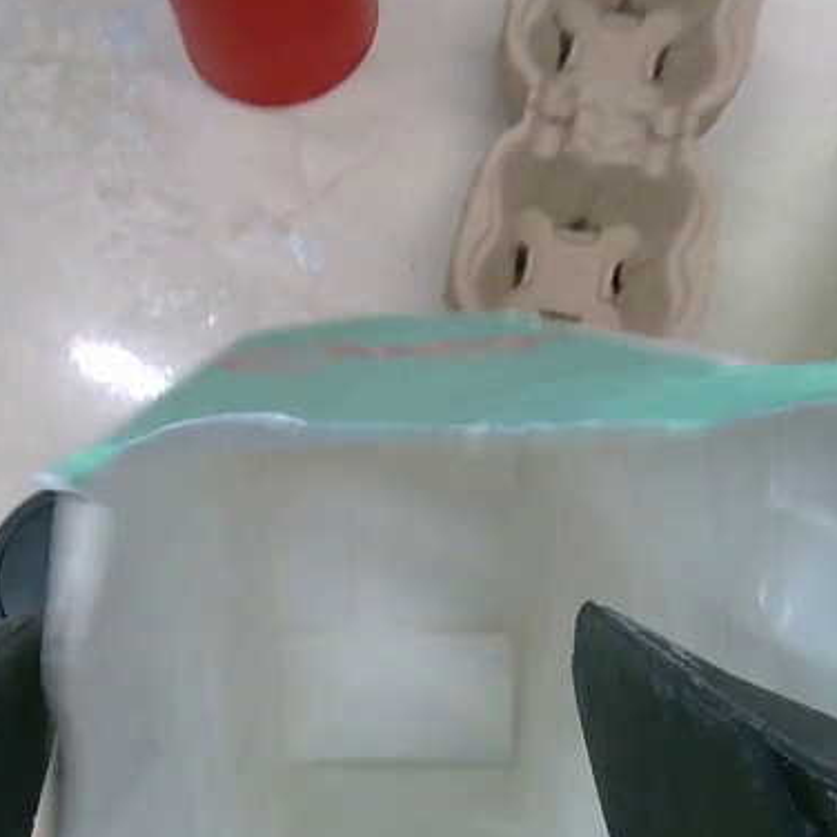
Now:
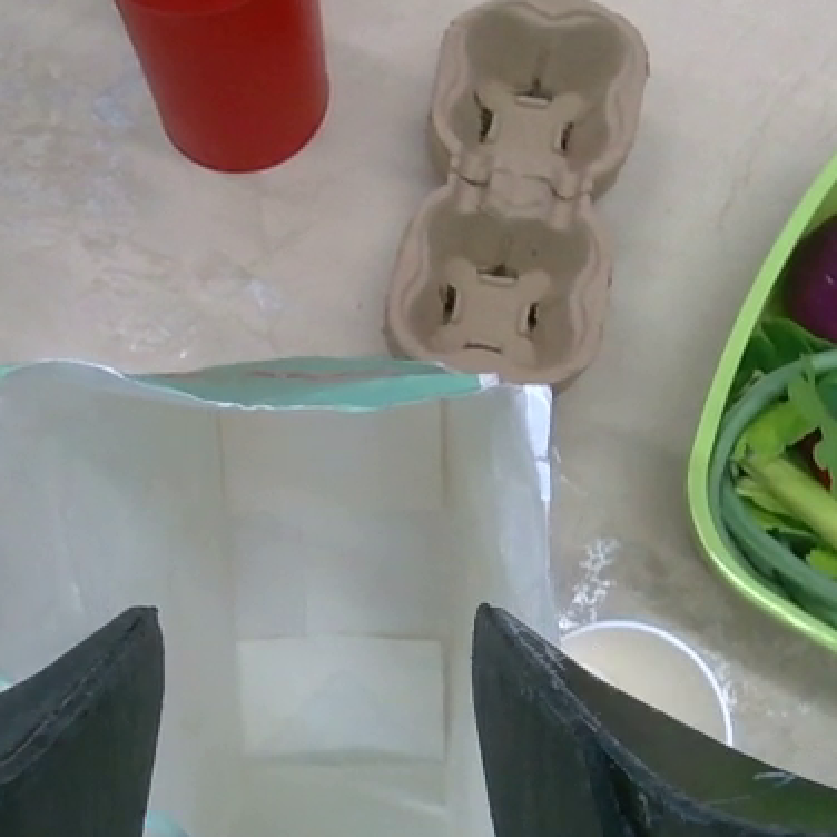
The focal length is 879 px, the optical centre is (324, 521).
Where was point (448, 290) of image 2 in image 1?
[519, 248]
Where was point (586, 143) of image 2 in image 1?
[687, 72]
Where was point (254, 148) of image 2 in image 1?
[293, 77]
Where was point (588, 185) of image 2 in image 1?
[692, 124]
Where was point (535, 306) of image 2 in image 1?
[620, 267]
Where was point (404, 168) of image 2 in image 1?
[465, 101]
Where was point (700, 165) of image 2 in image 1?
[813, 97]
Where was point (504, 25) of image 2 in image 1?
out of view
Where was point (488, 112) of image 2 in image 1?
[568, 33]
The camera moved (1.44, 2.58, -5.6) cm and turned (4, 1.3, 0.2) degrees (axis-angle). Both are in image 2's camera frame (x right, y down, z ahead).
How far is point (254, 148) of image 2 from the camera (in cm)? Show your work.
Same point in image 1: (293, 77)
Lens distortion: small
Corrected for the turn = (293, 77) rotated by (-4, -1.3, -0.2) degrees = (273, 151)
Shift in x = 273 - 254 = 19 px
Pixels from centre = 273 - 324 = -51 px
Depth = (focal length * move right - pixels from centre * move ahead) / shift = (879 * 1.44 - (-51) * (-5.6)) / 19 = (1265.76 - 285.6) / 19 = 980.16 / 19 = 51.6 cm
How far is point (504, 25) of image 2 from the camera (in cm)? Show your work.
Same point in image 1: out of view, so can't triangulate
Estimated depth: about 45.9 cm
